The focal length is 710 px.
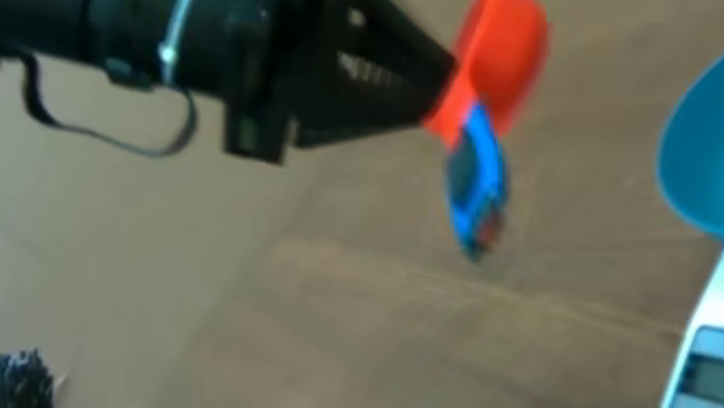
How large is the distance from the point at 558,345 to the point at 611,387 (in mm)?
62

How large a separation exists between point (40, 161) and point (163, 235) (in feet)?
0.614

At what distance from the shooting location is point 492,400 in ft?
1.723

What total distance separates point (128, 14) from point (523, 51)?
0.141 m

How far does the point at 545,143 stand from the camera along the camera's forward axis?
2.312 feet

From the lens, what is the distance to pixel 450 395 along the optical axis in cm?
56.1

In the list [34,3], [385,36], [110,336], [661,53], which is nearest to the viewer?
[34,3]

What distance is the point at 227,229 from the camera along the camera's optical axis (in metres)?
1.053

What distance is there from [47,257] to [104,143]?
0.533 ft

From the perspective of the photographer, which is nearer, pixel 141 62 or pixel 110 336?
pixel 141 62

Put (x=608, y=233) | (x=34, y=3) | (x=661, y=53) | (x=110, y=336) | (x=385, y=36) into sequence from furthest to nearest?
(x=110, y=336) > (x=661, y=53) > (x=608, y=233) > (x=385, y=36) > (x=34, y=3)

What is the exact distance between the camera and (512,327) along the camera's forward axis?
1.839 ft

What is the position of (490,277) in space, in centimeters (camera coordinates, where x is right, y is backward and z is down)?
(11.3, -62.5, 6.3)

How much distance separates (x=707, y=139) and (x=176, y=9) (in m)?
0.320

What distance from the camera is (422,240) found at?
0.754 m

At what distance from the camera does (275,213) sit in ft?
3.543

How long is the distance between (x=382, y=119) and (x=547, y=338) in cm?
30.8

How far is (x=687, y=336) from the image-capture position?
40.9 centimetres

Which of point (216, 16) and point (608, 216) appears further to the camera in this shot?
point (608, 216)

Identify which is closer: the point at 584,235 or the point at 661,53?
the point at 584,235

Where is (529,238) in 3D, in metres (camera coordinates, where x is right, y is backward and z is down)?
(0.147, -0.621, 0.029)

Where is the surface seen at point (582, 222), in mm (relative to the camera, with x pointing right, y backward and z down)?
(182, -581, 15)

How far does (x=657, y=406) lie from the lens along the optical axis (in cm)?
42.1
